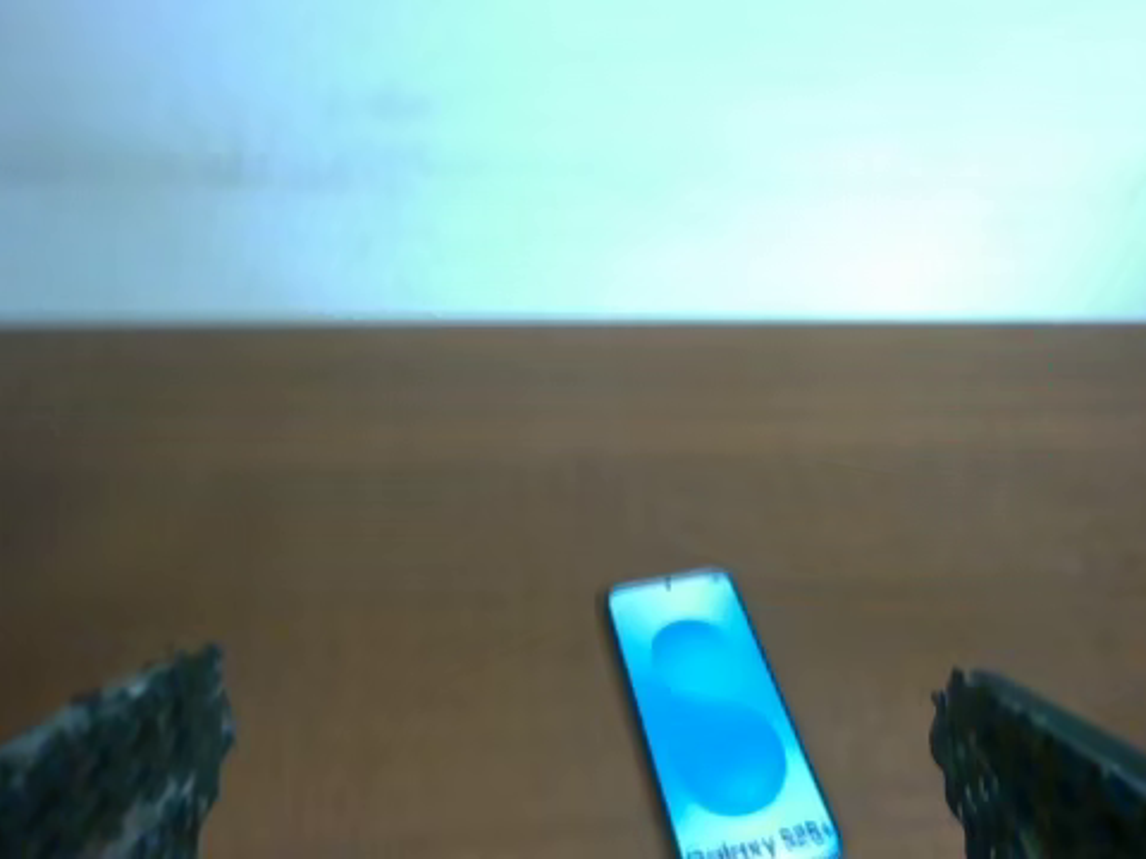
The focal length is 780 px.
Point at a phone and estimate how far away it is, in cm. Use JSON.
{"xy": [746, 802], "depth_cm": 35.6}
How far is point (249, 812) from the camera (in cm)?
34.8
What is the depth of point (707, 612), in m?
0.43
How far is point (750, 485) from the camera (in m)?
0.51
